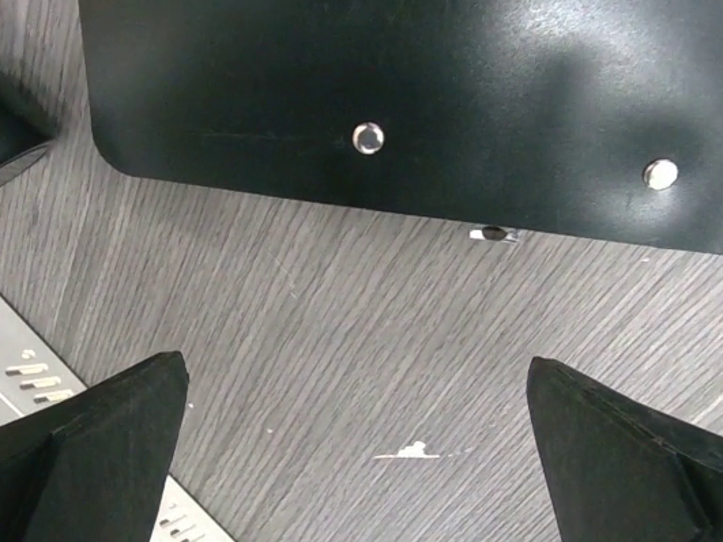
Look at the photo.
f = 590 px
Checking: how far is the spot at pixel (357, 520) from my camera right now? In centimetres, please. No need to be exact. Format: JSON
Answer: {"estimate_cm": 24}
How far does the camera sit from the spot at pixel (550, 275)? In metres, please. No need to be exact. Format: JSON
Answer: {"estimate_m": 0.17}
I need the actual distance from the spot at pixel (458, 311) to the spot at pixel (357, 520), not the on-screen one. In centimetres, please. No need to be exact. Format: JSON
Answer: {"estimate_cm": 11}
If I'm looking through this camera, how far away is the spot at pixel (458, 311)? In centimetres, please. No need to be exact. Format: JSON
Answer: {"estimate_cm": 18}
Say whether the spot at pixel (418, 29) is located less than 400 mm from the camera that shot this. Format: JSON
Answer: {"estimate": true}
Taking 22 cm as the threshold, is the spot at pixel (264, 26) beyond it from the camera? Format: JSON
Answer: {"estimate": false}
